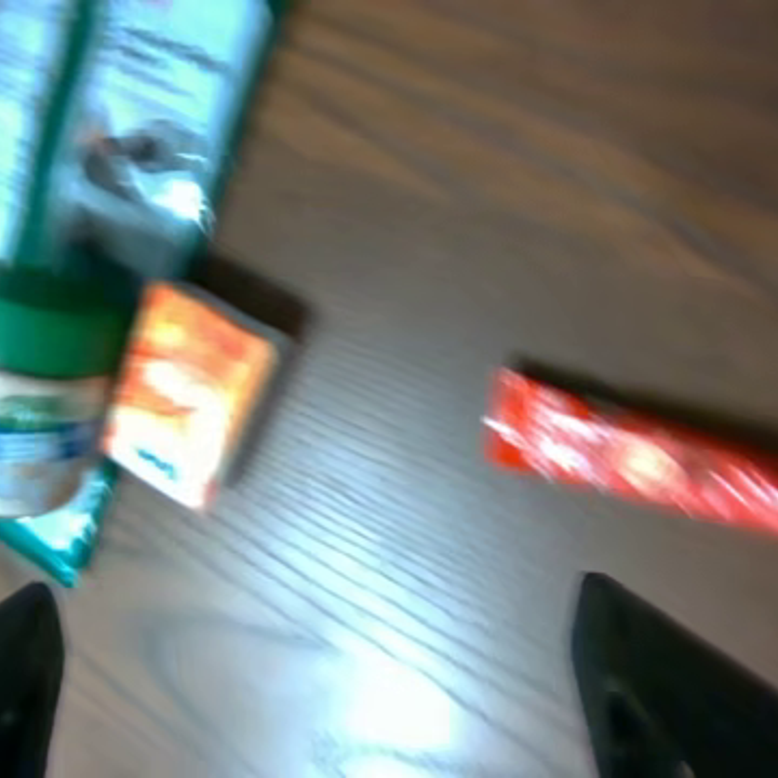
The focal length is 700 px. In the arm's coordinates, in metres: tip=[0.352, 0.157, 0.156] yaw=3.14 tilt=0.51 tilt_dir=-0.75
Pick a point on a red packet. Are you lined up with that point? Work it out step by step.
Red packet: pixel (562, 439)
Where the gripper would land: (486, 447)
Offset right in the picture ~ 0.026 m
Offset up in the picture ~ 0.006 m
Picture right, in the arm's axes = (cos(yaw), sin(yaw)) = (cos(3.14), sin(3.14)) = (-1.000, 0.002)
Picture up, in the arm's axes = (-sin(yaw), cos(yaw)) = (-0.002, -1.000)
Move = offset right * picture right + offset up * picture up = 0.026 * (-1.000, 0.002) + 0.006 * (-0.002, -1.000) = (-0.026, -0.006) m
Target = tip + move = (0.352, 0.157) + (-0.026, -0.006) = (0.326, 0.151) m
Length of the move = sqrt((-0.026)**2 + (-0.006)**2) = 0.027 m
Lined up (within 0.02 m)? 0.027 >= 0.02, so no
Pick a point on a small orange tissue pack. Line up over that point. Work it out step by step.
Small orange tissue pack: pixel (204, 357)
Where the gripper would land: (486, 447)
Offset right in the picture ~ -0.098 m
Offset up in the picture ~ 0.031 m
Picture right, in the arm's axes = (cos(yaw), sin(yaw)) = (cos(3.14), sin(3.14)) = (-1.000, 0.002)
Picture up, in the arm's axes = (-sin(yaw), cos(yaw)) = (-0.002, -1.000)
Move = offset right * picture right + offset up * picture up = -0.098 * (-1.000, 0.002) + 0.031 * (-0.002, -1.000) = (0.098, -0.031) m
Target = tip + move = (0.352, 0.157) + (0.098, -0.031) = (0.450, 0.126) m
Length of the move = sqrt(0.098**2 + (-0.031)**2) = 0.103 m
Already lined up (within 0.02 m)? 0.103 >= 0.02, so no
